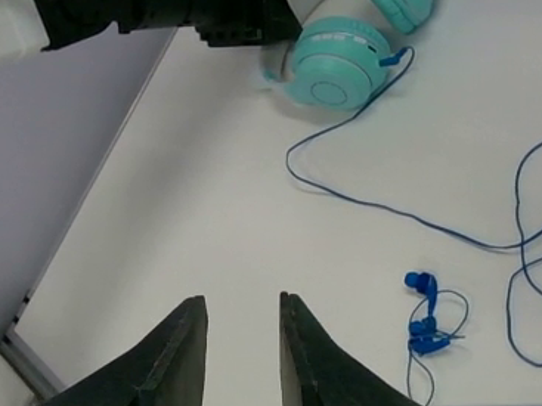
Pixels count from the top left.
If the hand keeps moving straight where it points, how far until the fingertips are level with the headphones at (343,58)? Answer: 341 millimeters along the approach axis.
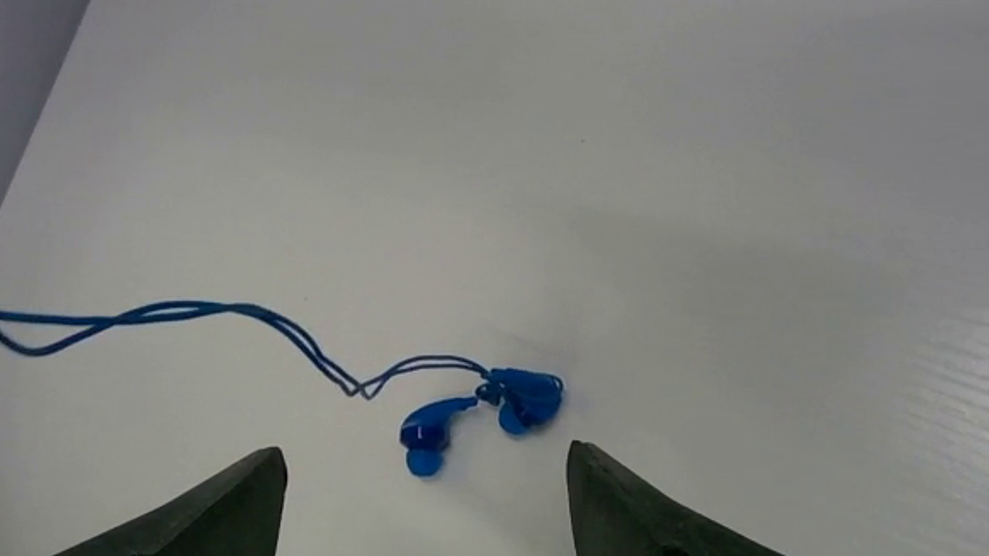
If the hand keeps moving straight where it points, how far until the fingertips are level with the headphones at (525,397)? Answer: 48 millimeters along the approach axis.
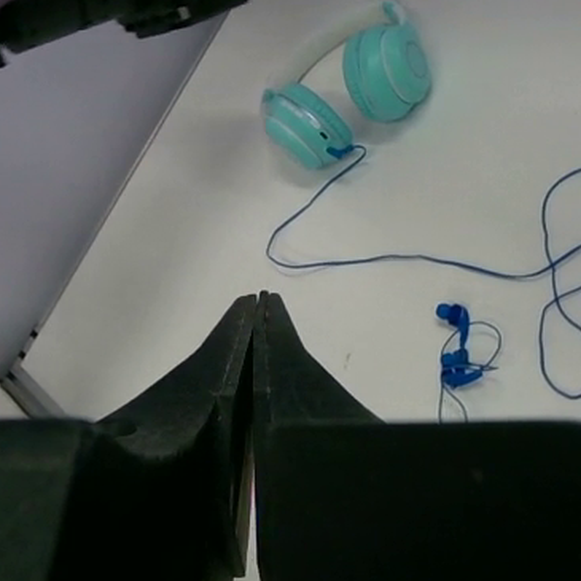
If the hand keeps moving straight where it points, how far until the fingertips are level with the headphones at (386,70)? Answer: 350 millimeters along the approach axis.
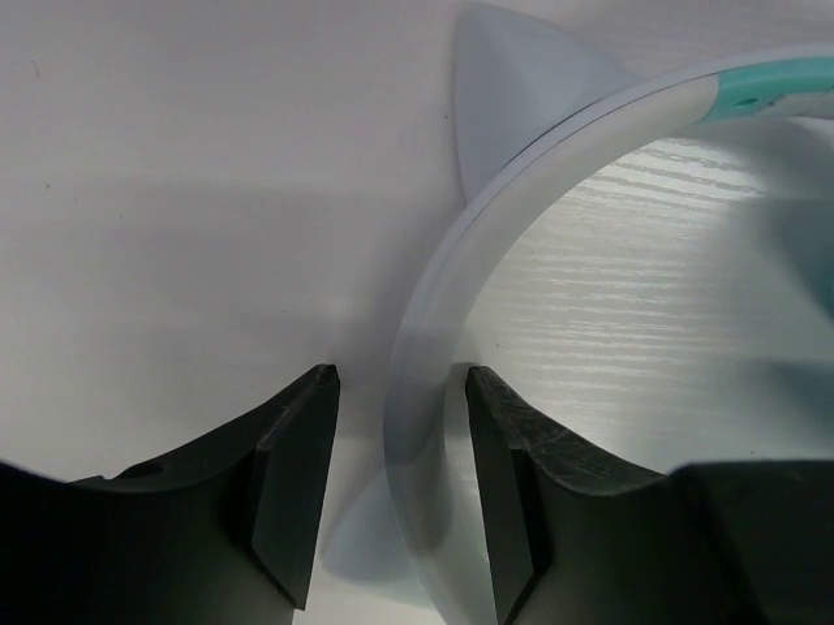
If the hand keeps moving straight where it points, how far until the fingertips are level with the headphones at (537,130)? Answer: 40 millimeters along the approach axis.
